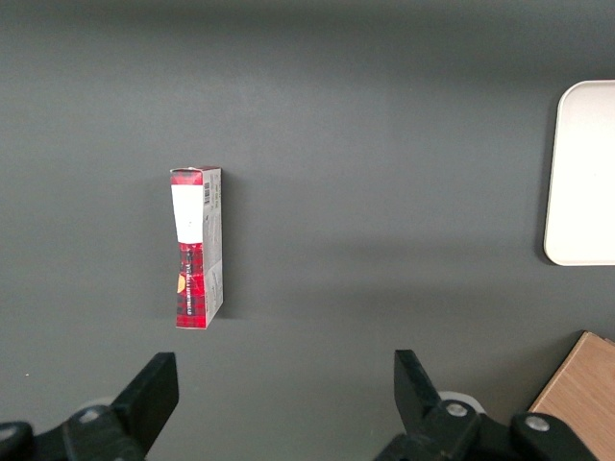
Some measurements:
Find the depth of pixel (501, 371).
Around 0.596 m
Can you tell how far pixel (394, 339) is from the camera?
Around 0.583 m
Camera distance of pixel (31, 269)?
Around 0.556 m
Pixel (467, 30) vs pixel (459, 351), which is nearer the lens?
Pixel (467, 30)
